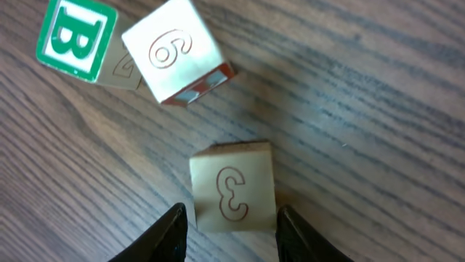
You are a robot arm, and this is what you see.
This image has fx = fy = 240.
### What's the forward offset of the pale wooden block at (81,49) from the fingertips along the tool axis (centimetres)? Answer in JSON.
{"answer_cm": 2.3}

